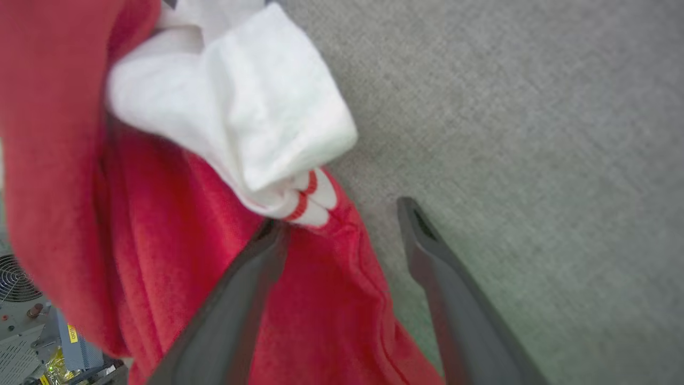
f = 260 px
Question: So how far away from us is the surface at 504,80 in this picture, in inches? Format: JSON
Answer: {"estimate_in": 3.5}

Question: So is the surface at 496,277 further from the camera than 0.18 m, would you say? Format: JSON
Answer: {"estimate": false}

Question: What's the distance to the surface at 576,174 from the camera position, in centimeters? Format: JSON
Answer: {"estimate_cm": 8.4}

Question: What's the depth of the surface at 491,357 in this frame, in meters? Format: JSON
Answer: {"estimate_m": 0.053}

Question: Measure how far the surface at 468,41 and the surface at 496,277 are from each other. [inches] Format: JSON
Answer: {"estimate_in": 3.2}

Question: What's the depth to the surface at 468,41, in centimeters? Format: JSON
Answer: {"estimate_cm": 9.0}

